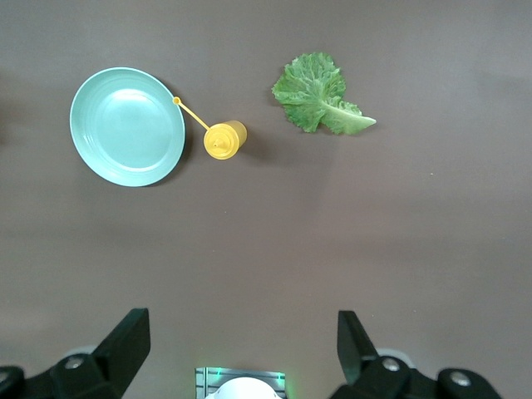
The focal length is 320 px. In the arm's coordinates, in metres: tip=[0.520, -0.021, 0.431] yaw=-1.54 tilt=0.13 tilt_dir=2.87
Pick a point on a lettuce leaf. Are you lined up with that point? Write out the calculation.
Lettuce leaf: at (309, 89)
Where the gripper would land: (268, 177)
Error right in the picture ~ 0.069 m
Error up in the picture ~ 0.149 m
Picture right, in the arm's axes = (cos(yaw), sin(yaw)) = (cos(-1.54), sin(-1.54)) = (0.031, -1.000)
Picture up, in the arm's axes = (-sin(yaw), cos(yaw)) = (1.000, 0.031)
Move = error right * picture right + error up * picture up = 0.069 * (0.031, -1.000) + 0.149 * (1.000, 0.031) = (0.151, -0.064) m
Target = tip + move = (0.520, -0.021) + (0.151, -0.064) = (0.671, -0.085) m
Length of the move = sqrt(0.151**2 + (-0.064)**2) = 0.164 m
Lined up (within 0.02 m)? 0.164 >= 0.02, so no
